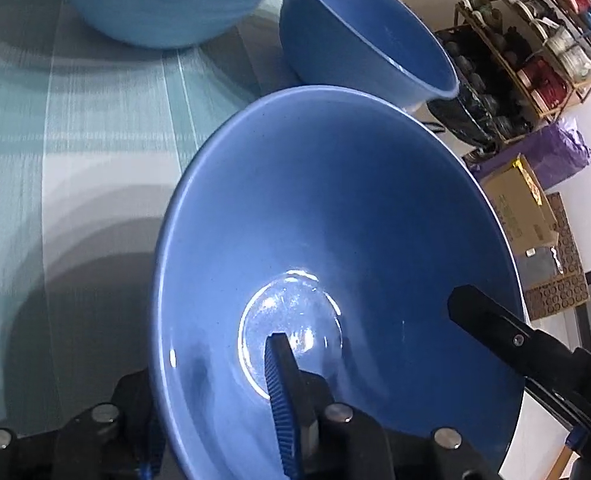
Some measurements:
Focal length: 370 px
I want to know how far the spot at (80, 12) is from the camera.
17.1 cm

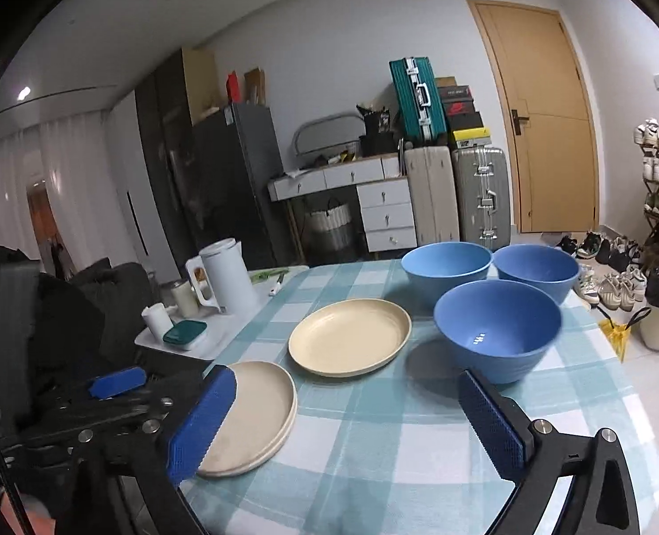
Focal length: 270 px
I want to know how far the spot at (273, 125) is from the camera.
219.6 cm

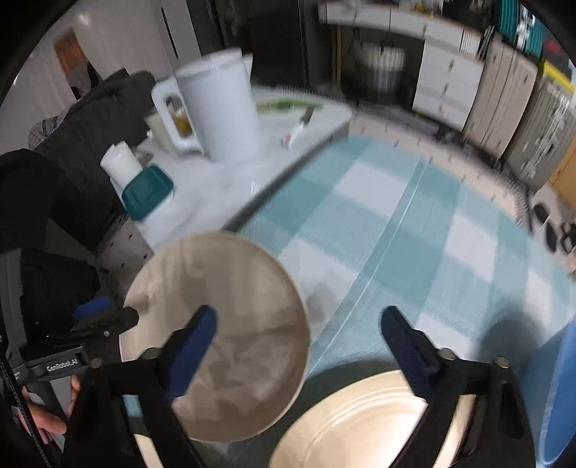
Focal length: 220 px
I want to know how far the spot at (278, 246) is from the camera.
22.2 cm

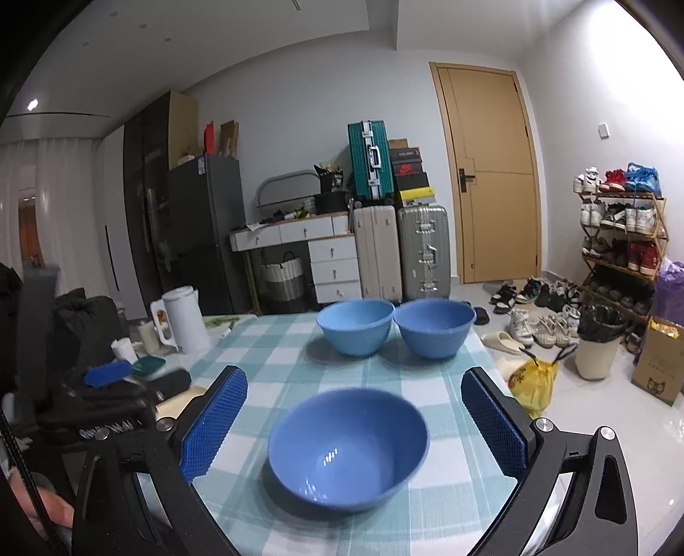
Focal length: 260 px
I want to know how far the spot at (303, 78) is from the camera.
181.5 cm

